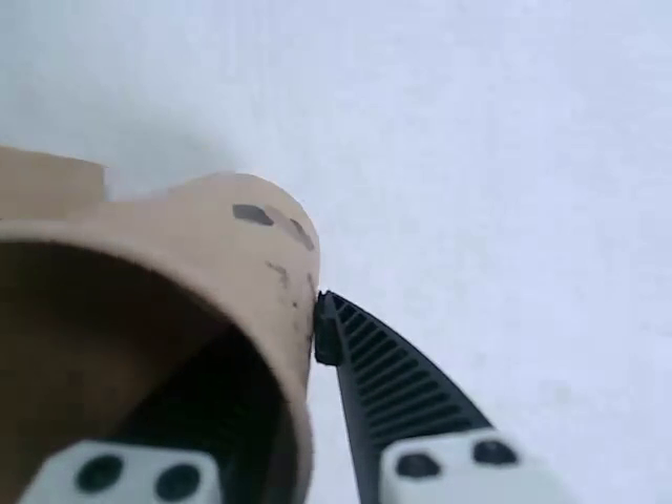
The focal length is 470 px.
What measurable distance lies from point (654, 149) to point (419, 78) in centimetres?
10.7

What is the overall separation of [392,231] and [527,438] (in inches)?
4.65

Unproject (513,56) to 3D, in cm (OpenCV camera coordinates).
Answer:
(6.7, -8.0, 19.4)

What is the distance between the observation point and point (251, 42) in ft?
0.617

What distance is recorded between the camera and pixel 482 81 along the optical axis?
195 millimetres

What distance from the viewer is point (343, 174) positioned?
19.9 cm

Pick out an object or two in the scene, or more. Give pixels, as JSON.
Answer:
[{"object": "standing paper cup", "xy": [159, 240]}]

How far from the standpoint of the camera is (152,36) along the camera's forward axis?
0.610 feet

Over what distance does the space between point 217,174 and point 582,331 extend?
176 mm

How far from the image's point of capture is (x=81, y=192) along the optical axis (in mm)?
187

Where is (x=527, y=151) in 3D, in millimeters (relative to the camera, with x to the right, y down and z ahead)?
(75, -43, 202)

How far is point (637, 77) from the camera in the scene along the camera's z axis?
198 millimetres

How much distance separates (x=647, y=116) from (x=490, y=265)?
0.090 m

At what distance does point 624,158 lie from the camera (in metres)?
0.205

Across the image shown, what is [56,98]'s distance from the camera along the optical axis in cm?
18.8
